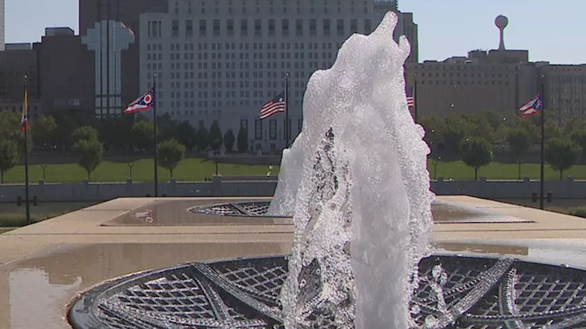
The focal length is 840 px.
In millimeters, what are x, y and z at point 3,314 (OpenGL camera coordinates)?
(-2871, -1486, -8154)

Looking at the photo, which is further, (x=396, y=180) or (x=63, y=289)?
(x=63, y=289)

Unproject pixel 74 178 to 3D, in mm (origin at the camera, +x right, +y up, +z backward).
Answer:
(-18537, -1161, -70372)

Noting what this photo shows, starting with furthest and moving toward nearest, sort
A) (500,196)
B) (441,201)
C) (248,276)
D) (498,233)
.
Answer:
(500,196)
(441,201)
(498,233)
(248,276)

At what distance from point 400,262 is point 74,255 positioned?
6467 millimetres

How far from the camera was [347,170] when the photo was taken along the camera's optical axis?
8.67m

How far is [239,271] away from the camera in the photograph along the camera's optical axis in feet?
36.7

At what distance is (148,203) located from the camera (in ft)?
84.3

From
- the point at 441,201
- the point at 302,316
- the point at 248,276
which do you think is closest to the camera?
the point at 302,316

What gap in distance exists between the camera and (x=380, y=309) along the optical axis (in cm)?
750

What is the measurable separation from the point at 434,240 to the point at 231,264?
14.6 feet

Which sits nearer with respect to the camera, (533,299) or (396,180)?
(396,180)

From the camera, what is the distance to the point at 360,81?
332 inches

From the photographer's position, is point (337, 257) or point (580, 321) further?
point (337, 257)

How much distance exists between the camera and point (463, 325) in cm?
907

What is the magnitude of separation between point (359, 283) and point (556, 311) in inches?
114

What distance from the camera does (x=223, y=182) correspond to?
177 feet

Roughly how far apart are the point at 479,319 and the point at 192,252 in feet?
16.6

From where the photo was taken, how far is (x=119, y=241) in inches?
569

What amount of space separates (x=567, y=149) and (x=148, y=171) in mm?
36914

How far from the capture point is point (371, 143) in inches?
314

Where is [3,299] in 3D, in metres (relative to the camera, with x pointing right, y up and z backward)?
(-3.14, -1.46, -8.96)

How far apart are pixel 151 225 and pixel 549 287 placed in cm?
918
